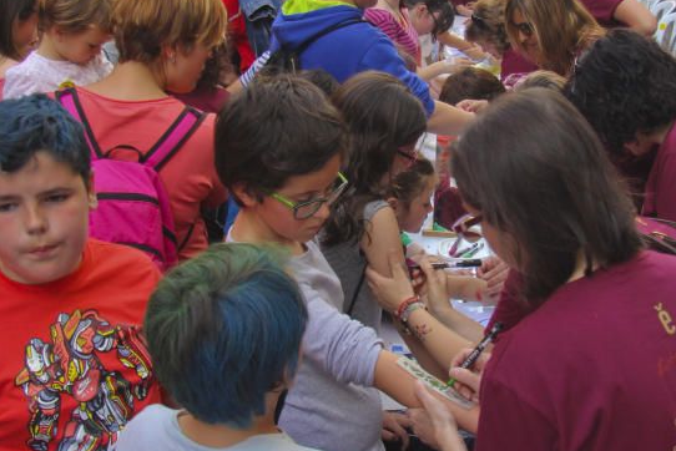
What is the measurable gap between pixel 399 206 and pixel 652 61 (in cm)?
81

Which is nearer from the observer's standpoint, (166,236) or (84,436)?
(84,436)

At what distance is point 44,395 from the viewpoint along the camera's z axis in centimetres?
165

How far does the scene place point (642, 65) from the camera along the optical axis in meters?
2.24

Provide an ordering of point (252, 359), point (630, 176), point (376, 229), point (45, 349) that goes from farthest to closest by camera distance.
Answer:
point (630, 176) → point (376, 229) → point (45, 349) → point (252, 359)

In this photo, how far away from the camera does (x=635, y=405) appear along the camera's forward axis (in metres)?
1.32

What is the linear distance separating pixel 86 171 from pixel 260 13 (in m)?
2.76

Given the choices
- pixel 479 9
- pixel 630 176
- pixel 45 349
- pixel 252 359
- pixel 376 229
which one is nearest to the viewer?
pixel 252 359

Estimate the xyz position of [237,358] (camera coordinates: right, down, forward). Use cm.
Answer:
(-14, 19, 128)

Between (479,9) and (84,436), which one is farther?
(479,9)

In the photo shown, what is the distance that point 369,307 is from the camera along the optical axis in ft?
7.54

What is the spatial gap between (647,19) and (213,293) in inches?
148

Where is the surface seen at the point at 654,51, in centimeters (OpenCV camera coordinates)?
(84, -46, 227)

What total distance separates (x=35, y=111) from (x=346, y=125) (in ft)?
2.32

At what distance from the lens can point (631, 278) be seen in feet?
4.59

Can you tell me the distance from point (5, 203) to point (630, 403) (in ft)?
3.77

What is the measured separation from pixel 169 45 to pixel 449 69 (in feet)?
9.64

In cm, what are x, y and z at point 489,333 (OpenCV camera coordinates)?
(34, 24, 199)

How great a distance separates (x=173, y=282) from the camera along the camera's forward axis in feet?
4.40

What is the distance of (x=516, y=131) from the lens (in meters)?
1.41

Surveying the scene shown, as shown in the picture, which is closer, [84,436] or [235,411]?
[235,411]

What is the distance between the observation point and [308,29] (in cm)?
314

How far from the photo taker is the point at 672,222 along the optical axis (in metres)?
2.15
